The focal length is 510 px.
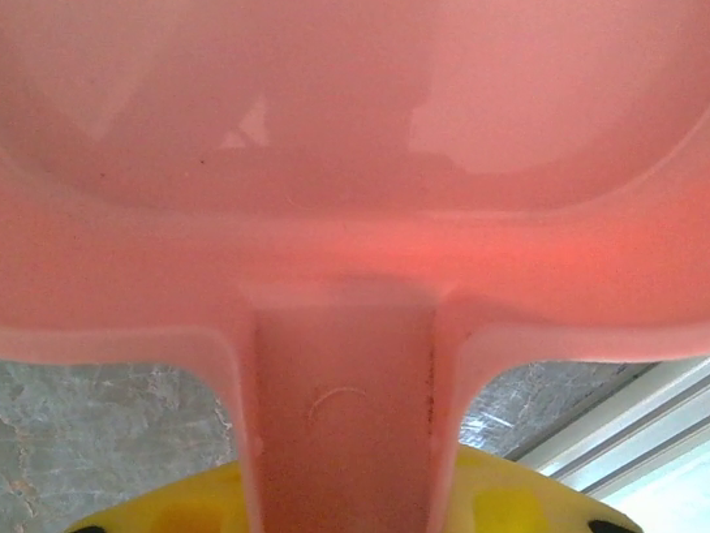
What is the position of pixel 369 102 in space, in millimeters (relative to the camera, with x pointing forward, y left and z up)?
(75, -2, 24)

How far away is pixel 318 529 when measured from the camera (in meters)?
0.067

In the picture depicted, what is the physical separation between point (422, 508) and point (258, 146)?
55mm

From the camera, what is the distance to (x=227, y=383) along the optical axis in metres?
0.054

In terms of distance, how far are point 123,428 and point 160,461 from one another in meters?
0.028

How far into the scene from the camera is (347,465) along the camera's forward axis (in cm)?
6.4

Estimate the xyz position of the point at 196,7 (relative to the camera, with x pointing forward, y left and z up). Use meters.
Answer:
(0.068, 0.021, 0.035)

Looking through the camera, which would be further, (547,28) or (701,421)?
(701,421)

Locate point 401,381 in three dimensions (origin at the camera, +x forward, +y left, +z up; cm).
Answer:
(6.1, -0.6, -1.4)

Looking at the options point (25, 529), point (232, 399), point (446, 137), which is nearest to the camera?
point (232, 399)

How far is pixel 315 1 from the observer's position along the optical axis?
0.070 metres

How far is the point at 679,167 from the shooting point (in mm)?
78

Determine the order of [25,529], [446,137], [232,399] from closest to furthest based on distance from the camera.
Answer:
1. [232,399]
2. [446,137]
3. [25,529]

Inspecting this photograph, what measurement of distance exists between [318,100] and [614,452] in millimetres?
243

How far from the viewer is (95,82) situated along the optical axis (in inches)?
2.78

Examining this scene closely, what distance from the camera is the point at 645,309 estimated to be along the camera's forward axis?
0.064 m

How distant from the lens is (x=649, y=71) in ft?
0.254

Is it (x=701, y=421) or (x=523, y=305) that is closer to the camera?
(x=523, y=305)

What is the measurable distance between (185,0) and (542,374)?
17.6cm

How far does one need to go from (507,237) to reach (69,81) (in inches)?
2.60

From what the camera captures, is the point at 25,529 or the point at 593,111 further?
the point at 25,529

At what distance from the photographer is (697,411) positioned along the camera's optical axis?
229 millimetres

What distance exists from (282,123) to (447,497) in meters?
0.055
